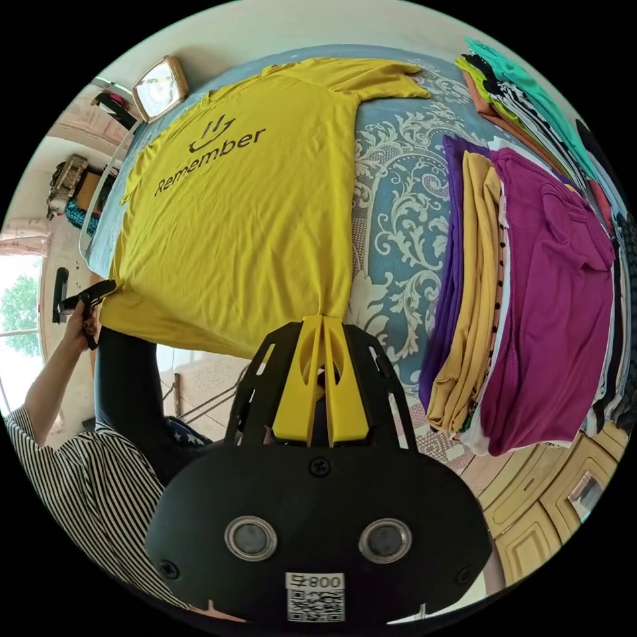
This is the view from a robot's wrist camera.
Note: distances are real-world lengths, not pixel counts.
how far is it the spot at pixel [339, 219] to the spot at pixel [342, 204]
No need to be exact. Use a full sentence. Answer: The straight-line distance between the spot at pixel [339, 219] and the spot at pixel [342, 204] is 2 centimeters.
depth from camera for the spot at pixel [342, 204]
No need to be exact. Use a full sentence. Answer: The distance between the lens and the spot at pixel [342, 204] is 20 centimeters.
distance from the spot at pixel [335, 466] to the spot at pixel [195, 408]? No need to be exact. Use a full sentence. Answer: The direct distance between the spot at pixel [335, 466] and the spot at pixel [195, 408] works out to 145 centimeters.
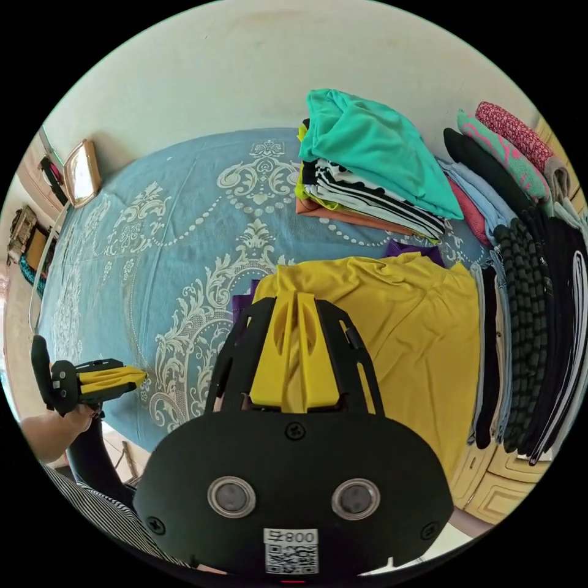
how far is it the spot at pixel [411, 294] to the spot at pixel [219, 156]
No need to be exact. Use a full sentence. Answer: The straight-line distance between the spot at pixel [411, 294] and the spot at pixel [219, 156] is 64 centimeters.
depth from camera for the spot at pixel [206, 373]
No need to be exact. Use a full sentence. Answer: The distance between the lens and the spot at pixel [206, 373] is 25 centimeters.
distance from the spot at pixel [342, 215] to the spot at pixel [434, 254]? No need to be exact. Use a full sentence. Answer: The direct distance between the spot at pixel [342, 215] and the spot at pixel [434, 254] works out to 22 centimeters.
